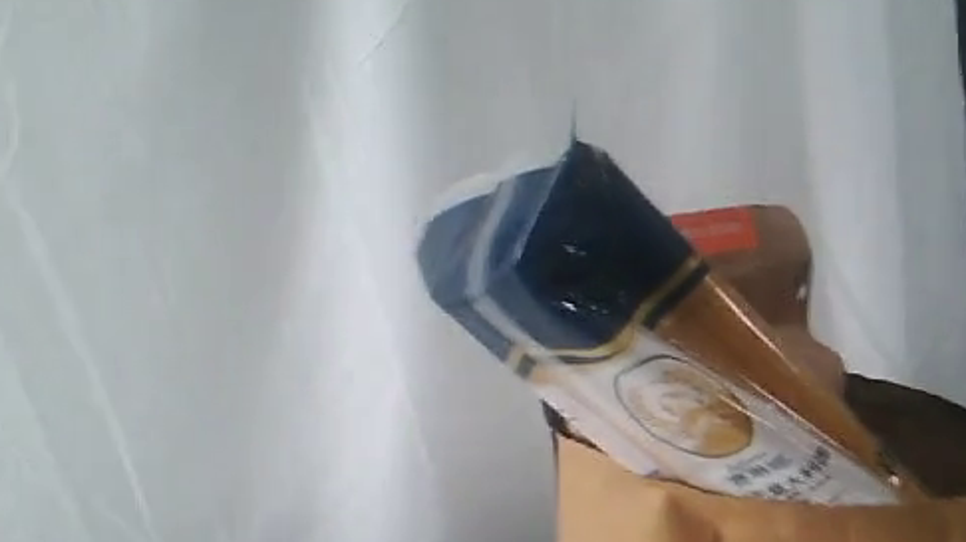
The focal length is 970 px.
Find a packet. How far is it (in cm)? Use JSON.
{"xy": [561, 269], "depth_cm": 24.3}
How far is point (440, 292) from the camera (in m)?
0.267
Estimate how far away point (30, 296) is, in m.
0.679
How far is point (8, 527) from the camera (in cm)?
69.6
